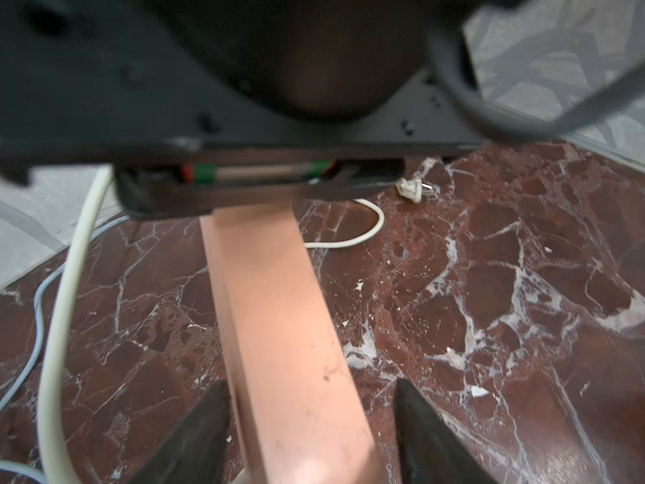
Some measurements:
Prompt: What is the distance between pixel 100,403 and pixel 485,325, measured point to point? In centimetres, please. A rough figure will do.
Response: The distance is about 47 centimeters.

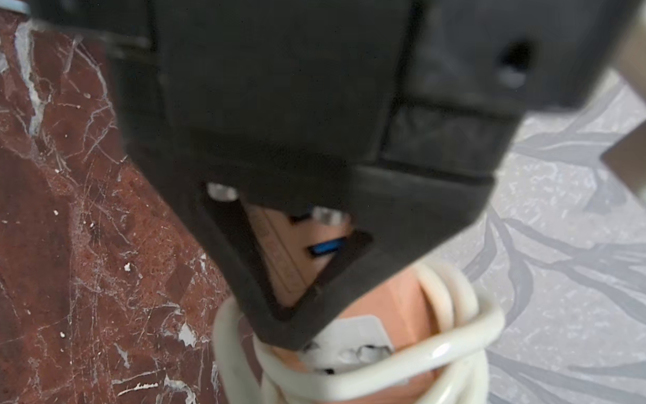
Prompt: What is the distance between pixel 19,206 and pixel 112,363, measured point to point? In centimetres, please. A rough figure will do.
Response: The distance is about 13 centimeters.

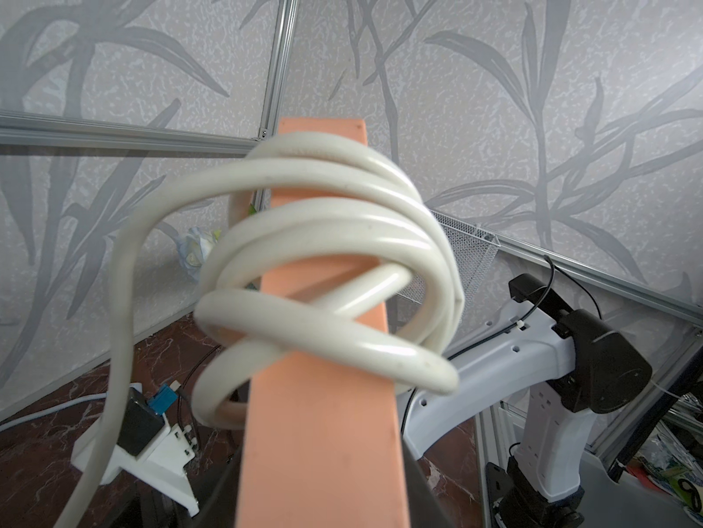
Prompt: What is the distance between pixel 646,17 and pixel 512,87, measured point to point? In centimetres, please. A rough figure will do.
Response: The distance is about 20 centimeters.

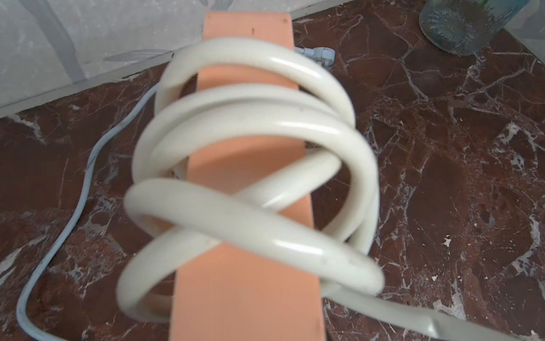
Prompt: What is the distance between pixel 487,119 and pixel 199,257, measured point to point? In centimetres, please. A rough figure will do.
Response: The distance is about 57 centimeters.

